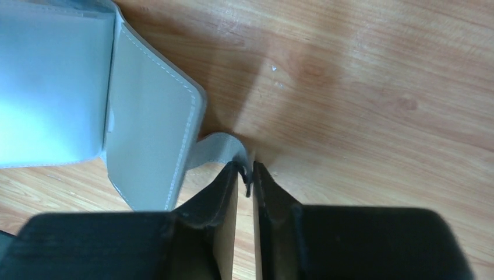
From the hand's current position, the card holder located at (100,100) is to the left.
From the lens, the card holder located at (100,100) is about 13.4 cm away.
